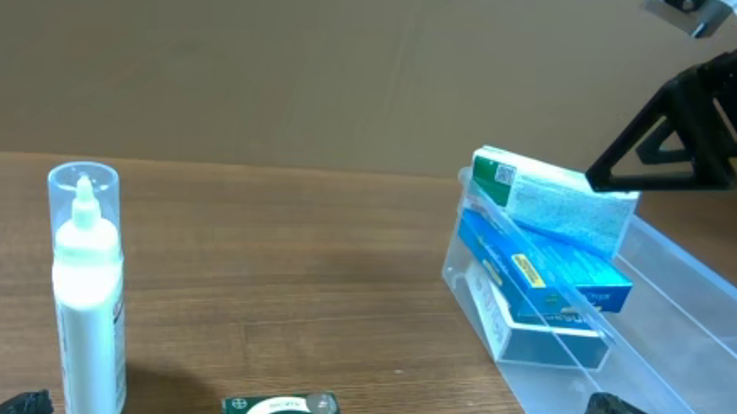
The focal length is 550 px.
Input: Range to the spot at pixel (4,322)?
Output: 0.327 m.
Input: Need the farther of the spot at pixel (227,374) and the spot at pixel (498,118) from the camera.
Output: The spot at pixel (498,118).
Input: Work out which of the spot at pixel (204,280) and the spot at pixel (653,209) is closer to the camera.
Output: The spot at pixel (204,280).
Input: Determine whether the spot at pixel (357,268) is positioned at a distance of less than 0.23 m from the camera. Answer yes or no.
Output: No.
Input: the camera and the spot at pixel (165,359) less than 0.7 m apart? Answer yes or no.
Output: Yes.
